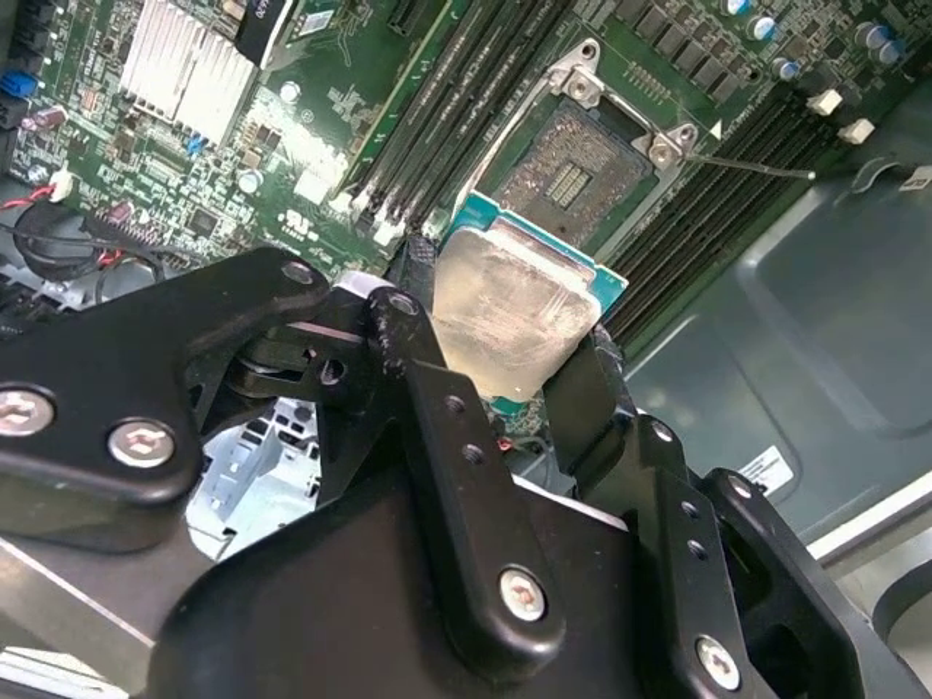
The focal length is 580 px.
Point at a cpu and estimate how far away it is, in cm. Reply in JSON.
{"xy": [511, 299], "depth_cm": 14.0}
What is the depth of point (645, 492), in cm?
9.6
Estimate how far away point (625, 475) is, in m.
0.11
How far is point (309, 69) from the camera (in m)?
0.24
